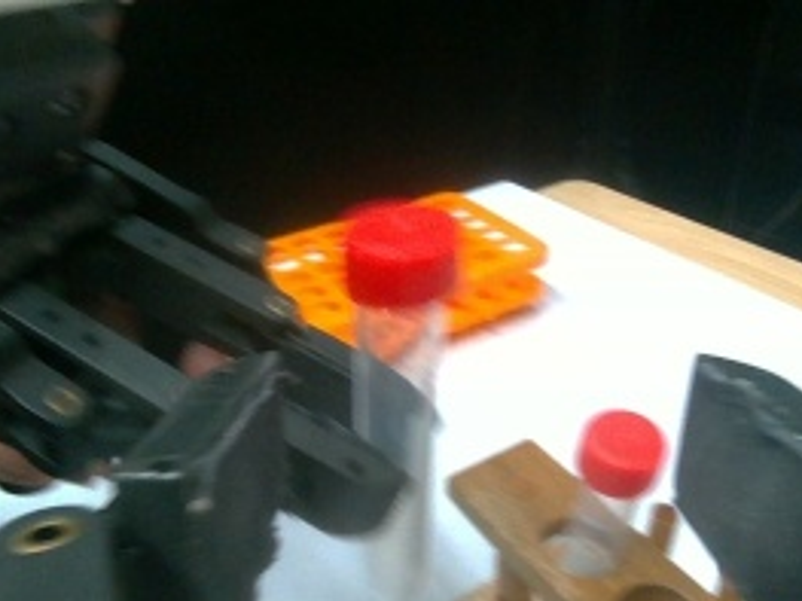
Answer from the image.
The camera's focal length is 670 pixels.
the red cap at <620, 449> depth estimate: 16 centimeters
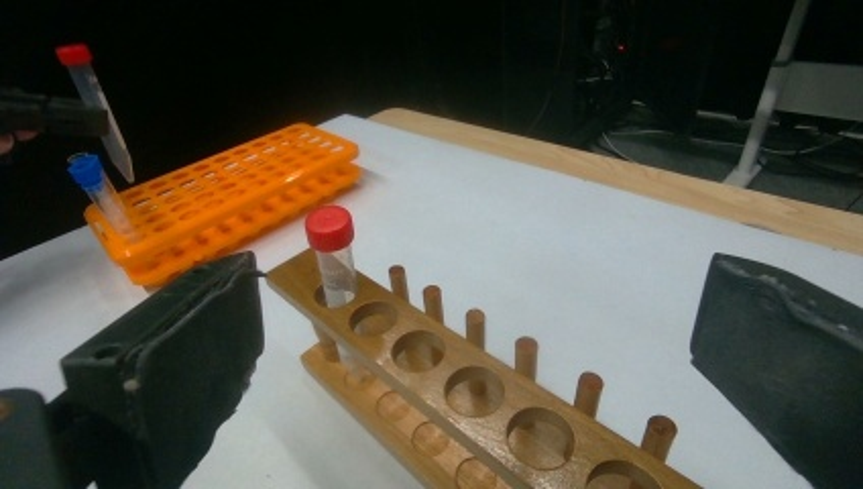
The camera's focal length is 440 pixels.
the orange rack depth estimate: 39 centimeters
